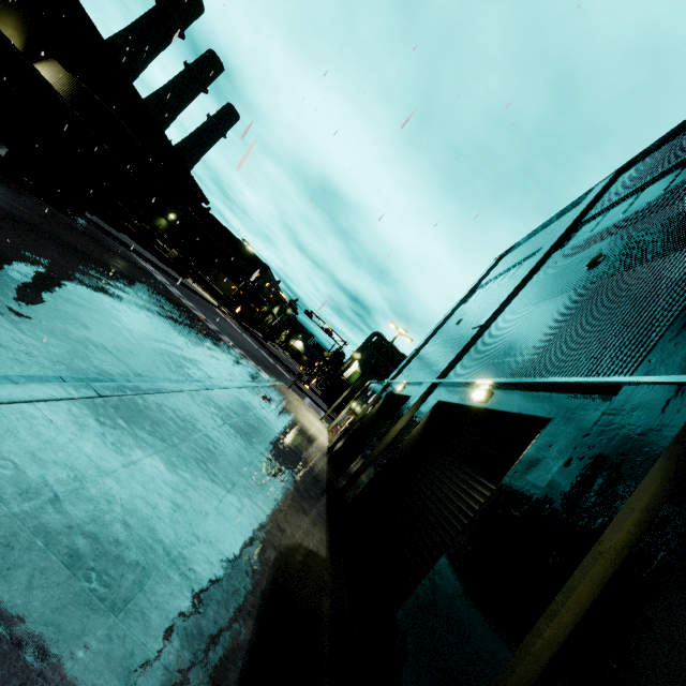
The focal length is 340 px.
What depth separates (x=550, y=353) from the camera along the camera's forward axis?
6.41 m

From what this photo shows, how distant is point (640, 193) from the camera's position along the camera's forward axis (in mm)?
9359

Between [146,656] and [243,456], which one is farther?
[243,456]

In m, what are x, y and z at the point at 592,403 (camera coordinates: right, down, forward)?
(3.22, 0.78, 4.43)

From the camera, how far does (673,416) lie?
308cm

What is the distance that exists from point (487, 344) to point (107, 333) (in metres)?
10.3

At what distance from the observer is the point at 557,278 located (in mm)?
9289

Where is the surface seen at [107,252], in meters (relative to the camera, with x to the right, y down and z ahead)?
(-12.61, -4.86, 18.39)

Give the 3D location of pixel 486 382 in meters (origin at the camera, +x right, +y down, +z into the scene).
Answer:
(3.01, 0.82, 7.21)

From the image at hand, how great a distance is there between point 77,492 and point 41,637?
1.49 metres

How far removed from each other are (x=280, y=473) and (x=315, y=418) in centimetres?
1742

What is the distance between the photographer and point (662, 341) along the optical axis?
3904 millimetres

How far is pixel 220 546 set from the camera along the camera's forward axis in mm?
4668

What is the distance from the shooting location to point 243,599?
4.16 m

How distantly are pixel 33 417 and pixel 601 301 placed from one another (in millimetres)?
8794

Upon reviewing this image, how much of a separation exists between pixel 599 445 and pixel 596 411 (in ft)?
3.04

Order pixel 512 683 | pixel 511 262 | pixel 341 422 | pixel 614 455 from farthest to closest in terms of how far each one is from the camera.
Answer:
pixel 341 422
pixel 511 262
pixel 614 455
pixel 512 683

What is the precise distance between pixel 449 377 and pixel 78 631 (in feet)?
31.6

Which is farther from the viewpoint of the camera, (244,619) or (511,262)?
(511,262)

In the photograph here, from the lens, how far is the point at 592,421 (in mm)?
4188

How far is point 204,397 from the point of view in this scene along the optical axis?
9531mm

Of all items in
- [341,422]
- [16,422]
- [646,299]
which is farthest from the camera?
[341,422]
